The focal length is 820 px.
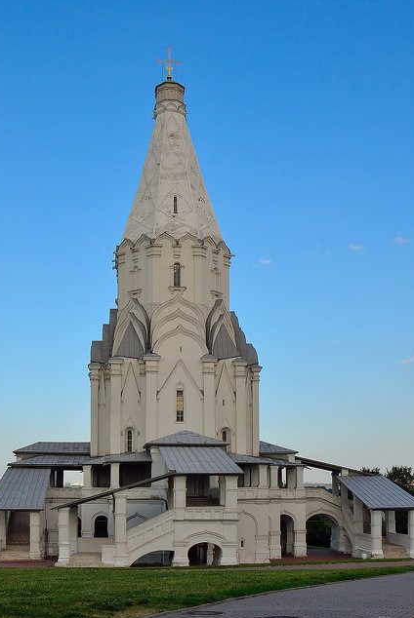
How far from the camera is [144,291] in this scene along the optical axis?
48.8 m

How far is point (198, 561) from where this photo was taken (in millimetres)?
39558

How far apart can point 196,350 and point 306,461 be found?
8851mm

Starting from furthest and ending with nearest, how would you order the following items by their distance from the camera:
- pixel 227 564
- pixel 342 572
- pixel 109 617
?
1. pixel 227 564
2. pixel 342 572
3. pixel 109 617

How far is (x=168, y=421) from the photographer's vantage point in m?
45.7

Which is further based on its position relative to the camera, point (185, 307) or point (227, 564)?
point (185, 307)

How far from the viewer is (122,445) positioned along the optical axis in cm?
4595

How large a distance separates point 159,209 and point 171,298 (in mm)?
5733

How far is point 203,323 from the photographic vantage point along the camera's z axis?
48.2m

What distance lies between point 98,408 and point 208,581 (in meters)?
28.5

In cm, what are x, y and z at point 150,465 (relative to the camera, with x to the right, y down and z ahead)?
(-302, 843, 4402)

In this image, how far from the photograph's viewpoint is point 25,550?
41.0 metres

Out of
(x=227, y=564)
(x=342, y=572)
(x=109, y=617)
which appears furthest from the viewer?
(x=227, y=564)

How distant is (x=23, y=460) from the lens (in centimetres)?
4625

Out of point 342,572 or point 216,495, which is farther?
point 216,495

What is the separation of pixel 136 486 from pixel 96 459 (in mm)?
5978

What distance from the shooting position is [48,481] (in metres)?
43.7

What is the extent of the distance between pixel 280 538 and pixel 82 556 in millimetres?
13498

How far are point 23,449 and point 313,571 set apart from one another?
26159mm

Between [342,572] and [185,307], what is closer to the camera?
[342,572]

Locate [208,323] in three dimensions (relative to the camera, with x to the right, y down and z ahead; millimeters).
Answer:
(84, 841, 48833)

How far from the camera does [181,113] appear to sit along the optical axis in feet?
174

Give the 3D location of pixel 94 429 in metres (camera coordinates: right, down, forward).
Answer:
(-6.55, 7.00, 47.56)
